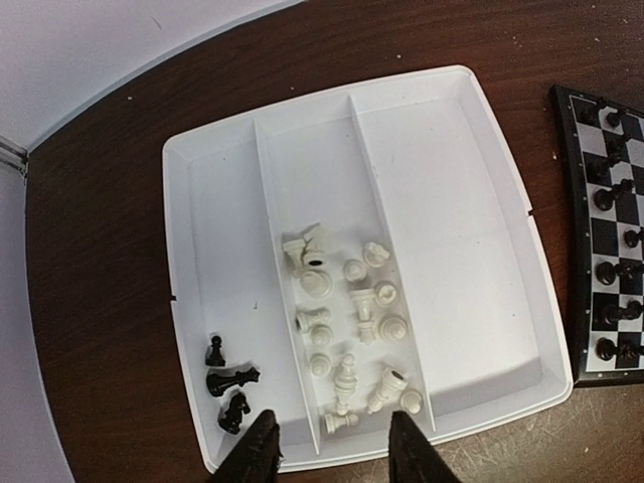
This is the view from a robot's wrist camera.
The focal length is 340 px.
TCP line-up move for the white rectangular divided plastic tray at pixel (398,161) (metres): 0.053 to the right / 0.043 up
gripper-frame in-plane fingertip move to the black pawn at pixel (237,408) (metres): 0.074 to the left / 0.120 down
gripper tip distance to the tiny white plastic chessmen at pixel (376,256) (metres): 0.154
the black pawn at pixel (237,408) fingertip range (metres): 0.173
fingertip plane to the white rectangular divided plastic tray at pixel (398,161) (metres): 0.213
